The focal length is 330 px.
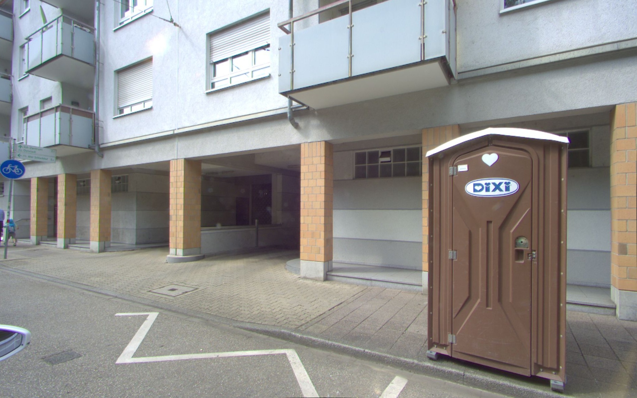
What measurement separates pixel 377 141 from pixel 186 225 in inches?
222

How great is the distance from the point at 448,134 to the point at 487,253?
304cm

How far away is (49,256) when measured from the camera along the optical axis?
34.5 ft

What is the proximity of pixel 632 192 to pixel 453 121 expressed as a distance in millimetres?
2527

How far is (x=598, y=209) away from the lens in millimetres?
5532

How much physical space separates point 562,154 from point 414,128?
325 centimetres

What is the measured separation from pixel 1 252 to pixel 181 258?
303 inches

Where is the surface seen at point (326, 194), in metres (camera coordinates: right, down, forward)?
(0.17, -0.20, 6.82)

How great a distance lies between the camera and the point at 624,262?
171 inches

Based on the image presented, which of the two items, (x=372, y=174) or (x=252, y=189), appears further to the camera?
(x=252, y=189)

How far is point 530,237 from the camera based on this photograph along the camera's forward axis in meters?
2.80

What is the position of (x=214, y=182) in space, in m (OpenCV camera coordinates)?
(-5.06, -1.05, 15.71)

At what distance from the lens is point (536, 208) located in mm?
2790

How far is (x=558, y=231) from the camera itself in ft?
8.89

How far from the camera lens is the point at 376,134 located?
20.3 ft

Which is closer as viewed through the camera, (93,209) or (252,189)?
(93,209)

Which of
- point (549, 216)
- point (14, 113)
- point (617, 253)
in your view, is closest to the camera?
point (549, 216)

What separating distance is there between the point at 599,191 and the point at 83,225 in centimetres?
1784

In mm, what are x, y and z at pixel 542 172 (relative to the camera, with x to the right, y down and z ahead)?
(1904, -266, 2774)

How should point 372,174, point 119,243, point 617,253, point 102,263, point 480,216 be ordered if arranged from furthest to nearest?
point 119,243
point 102,263
point 372,174
point 617,253
point 480,216

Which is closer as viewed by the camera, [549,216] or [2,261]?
[549,216]

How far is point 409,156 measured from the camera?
729cm

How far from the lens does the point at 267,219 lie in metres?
18.9
